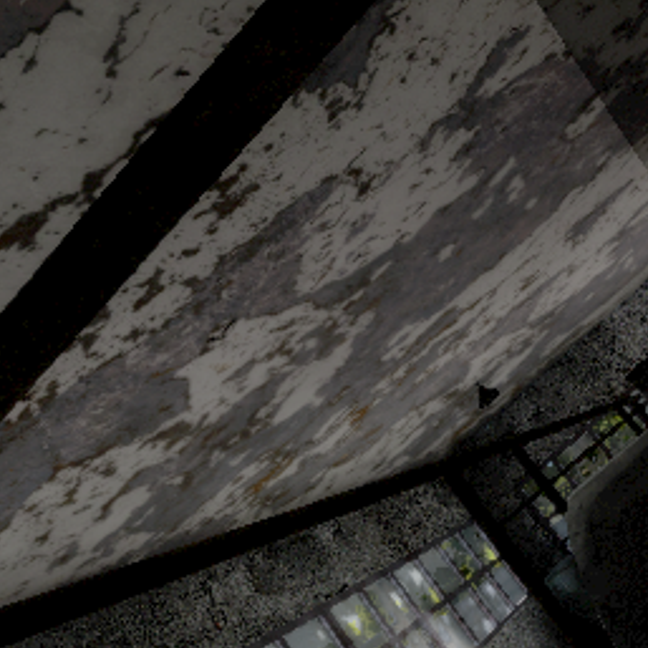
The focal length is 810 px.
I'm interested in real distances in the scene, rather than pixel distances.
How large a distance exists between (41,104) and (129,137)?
644 mm

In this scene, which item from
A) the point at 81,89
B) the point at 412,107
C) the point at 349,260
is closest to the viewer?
the point at 81,89

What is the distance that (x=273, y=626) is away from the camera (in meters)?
13.2

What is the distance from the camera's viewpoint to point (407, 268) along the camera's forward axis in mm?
9375

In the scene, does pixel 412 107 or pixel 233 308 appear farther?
pixel 233 308

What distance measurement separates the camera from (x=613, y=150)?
1039 centimetres

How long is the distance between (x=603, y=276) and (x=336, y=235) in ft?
34.2

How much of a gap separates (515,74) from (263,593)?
963 cm

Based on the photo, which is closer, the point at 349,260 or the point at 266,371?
the point at 349,260

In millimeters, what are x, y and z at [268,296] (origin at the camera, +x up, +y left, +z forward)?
(268, 471, 7854)

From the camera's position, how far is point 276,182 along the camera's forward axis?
6.37m

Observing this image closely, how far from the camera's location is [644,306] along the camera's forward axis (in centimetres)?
2007

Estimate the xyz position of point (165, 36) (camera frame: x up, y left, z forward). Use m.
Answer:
(1.57, 0.83, 4.60)

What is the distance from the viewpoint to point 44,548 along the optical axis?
9.62 m

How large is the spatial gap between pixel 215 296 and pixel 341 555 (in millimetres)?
9858

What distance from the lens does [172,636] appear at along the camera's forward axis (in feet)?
38.4

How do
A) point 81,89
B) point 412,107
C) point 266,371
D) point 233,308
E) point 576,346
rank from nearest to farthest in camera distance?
1. point 81,89
2. point 412,107
3. point 233,308
4. point 266,371
5. point 576,346

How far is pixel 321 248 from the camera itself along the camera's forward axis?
7.70 meters

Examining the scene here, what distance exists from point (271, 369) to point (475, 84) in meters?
4.05

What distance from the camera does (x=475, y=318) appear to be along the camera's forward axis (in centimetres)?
1288

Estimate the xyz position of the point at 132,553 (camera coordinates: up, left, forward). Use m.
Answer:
(-3.17, 2.54, 11.76)

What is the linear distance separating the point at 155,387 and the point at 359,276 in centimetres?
237
